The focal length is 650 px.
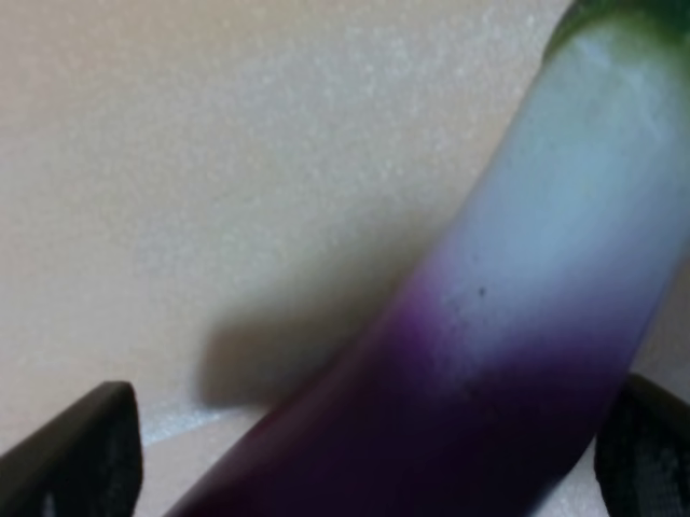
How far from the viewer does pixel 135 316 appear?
0.14 meters

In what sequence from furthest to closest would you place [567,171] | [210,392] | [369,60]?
[210,392] > [369,60] > [567,171]

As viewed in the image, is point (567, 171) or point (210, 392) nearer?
point (567, 171)

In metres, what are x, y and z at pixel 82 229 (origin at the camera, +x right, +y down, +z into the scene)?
(-0.056, -0.006, 0.140)

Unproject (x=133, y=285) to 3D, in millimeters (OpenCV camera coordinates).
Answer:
(-46, 6, 142)

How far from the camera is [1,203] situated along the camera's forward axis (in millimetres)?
141

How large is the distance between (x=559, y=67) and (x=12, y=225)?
11.4 centimetres

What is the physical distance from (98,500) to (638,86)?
0.10 m

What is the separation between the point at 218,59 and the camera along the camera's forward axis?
0.13m

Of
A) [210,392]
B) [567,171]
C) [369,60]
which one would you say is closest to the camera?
[567,171]

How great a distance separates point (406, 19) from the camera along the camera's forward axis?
0.397 ft

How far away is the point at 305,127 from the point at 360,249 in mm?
27

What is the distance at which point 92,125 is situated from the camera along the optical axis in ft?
0.44

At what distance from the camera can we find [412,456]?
0.10 m

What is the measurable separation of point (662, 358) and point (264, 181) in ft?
0.28

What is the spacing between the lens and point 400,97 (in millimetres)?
125

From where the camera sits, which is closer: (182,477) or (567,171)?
(567,171)

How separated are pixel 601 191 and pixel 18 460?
0.09 m

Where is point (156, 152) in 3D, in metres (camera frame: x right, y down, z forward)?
(-0.039, -0.022, 0.133)

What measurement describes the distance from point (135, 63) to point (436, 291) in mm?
75

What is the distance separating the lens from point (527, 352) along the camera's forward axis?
0.323 feet

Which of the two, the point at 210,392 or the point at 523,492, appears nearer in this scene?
the point at 523,492

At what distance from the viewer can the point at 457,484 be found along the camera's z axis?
0.10 meters
